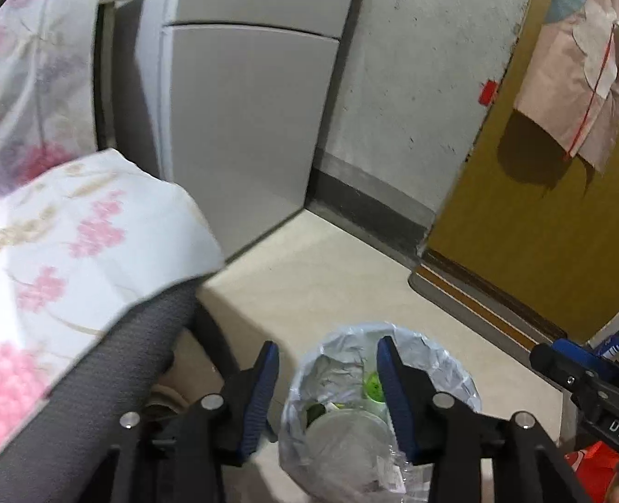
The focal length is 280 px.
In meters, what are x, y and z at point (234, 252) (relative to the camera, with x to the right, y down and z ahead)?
(-0.212, 0.001, 0.781)

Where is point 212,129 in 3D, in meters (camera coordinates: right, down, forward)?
(-0.188, -0.238, 0.490)

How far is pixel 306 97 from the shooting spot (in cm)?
67.4

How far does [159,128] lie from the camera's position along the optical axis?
0.44 meters

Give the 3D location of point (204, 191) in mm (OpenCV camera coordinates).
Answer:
(-223, -130, 565)

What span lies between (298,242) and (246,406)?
0.83 m

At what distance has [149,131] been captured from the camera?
1.522 feet

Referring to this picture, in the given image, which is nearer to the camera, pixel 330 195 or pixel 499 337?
pixel 499 337

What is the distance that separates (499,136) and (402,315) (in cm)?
56.2

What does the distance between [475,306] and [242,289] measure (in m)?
0.74

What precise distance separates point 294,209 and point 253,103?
0.47m

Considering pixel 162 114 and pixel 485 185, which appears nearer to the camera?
pixel 162 114

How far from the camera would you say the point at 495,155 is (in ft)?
1.91

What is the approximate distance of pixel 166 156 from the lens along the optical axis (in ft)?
1.51

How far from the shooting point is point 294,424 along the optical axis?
26.7 centimetres

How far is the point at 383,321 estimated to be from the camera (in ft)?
2.40

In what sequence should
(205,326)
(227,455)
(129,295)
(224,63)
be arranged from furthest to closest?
(224,63)
(205,326)
(129,295)
(227,455)

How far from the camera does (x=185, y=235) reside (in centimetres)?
17.0

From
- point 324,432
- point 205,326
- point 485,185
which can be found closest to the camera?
point 205,326

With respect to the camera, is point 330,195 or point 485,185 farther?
point 330,195

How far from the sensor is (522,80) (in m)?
0.43

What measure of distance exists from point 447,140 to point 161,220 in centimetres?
78.1

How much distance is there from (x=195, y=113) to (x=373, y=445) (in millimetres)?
600
